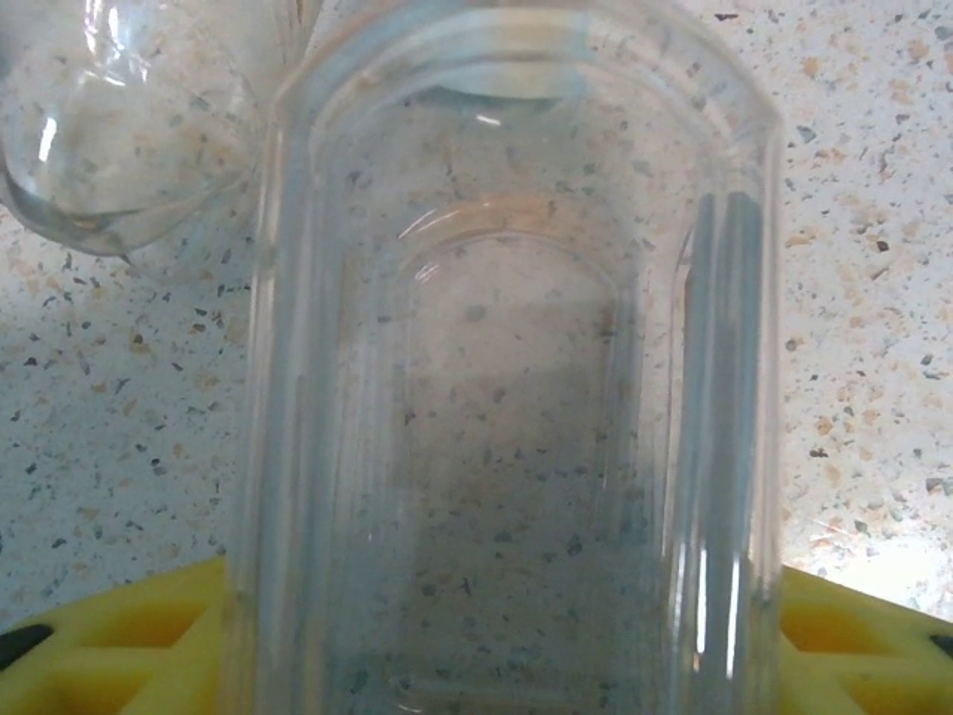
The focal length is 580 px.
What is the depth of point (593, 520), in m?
0.10
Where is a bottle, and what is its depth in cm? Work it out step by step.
Position in the image: (508, 499)
Edges: (252, 357), (776, 357)
Size in pixels = 776 − 252 = 524 px
True size ≈ 9.7 cm
Distance = focal length × true size ÷ size in pixels = 580 × 9.7 ÷ 524 = 10.7 cm
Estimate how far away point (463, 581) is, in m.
0.10
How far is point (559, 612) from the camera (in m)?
0.10
